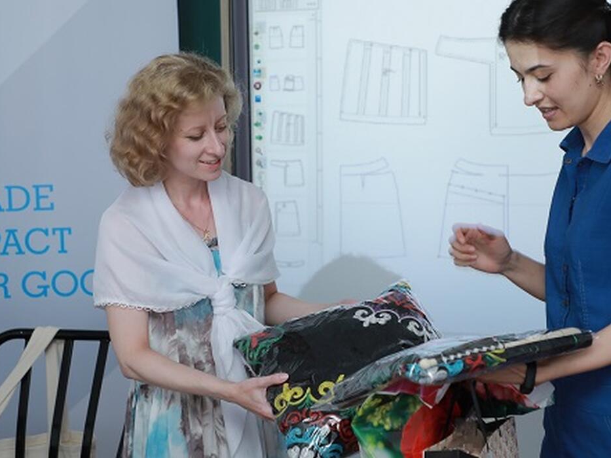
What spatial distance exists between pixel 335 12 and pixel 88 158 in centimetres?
77

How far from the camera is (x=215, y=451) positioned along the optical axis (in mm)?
2007

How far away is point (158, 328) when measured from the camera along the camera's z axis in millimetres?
1984

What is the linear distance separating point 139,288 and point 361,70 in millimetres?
1251

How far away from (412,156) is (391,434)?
1.50m

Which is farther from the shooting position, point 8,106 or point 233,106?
point 8,106

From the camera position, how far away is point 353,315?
5.94 ft

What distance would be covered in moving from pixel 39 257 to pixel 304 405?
5.28ft

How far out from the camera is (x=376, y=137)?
2.99m

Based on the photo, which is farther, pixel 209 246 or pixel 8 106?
pixel 8 106

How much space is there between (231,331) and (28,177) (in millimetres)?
1375

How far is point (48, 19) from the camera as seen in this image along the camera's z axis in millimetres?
3077

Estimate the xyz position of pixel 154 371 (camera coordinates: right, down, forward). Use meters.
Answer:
(-0.25, 0.23, 1.89)

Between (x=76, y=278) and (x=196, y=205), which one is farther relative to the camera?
(x=76, y=278)

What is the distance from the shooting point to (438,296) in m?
2.97

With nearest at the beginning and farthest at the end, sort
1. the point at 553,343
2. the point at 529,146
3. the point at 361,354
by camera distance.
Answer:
the point at 553,343 → the point at 361,354 → the point at 529,146

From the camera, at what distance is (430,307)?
2979 millimetres

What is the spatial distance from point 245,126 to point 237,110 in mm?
1013

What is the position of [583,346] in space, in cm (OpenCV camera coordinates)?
(37, 16, 152)

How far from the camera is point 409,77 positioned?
293cm

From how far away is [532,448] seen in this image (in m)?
2.96

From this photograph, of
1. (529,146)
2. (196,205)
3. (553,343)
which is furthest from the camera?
(529,146)

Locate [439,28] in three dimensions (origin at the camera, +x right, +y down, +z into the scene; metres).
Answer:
(0.33, -0.50, 2.88)
